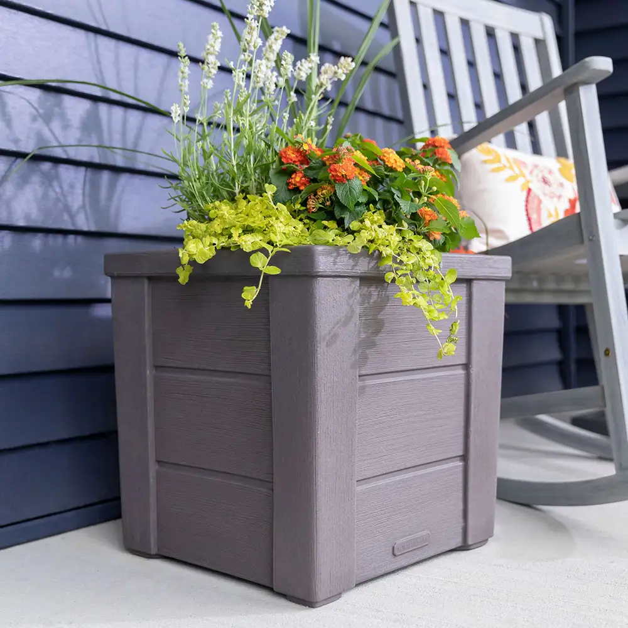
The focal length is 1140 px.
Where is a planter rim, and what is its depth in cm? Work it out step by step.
Position in the image: (293, 263)
Edge pixels: (105, 263), (510, 266)
Span in pixels = √((510 - 105)² + (266 - 263)²) = 405 px
Real span ≈ 64.7 cm
Distance = focal length · real span / span in pixels = 1140 · 64.7 / 405 = 182.1 cm
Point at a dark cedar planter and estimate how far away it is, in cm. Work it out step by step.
Position in the image: (303, 419)
Edge pixels: (117, 394), (494, 441)
Span in pixels = √((494 - 117)² + (441 - 394)²) = 380 px
Real span ≈ 61.9 cm
Distance = focal length · real span / span in pixels = 1140 · 61.9 / 380 = 185.7 cm
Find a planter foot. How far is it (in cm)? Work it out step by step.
Position in the image: (313, 603)
Edge pixels: (289, 601), (340, 598)
Span in pixels = √((340 - 289)² + (601 - 598)²) = 51 px
Real span ≈ 7.9 cm
Distance = focal length · real span / span in pixels = 1140 · 7.9 / 51 = 176.6 cm
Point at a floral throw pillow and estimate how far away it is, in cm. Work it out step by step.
Position in the image: (516, 193)
Edge pixels: (457, 195), (614, 190)
Span in pixels = √((614 - 457)² + (195 - 190)²) = 157 px
Real span ≈ 35.2 cm
Distance = focal length · real span / span in pixels = 1140 · 35.2 / 157 = 255.6 cm
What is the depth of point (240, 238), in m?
1.791
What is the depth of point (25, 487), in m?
2.083
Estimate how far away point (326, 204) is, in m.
1.836
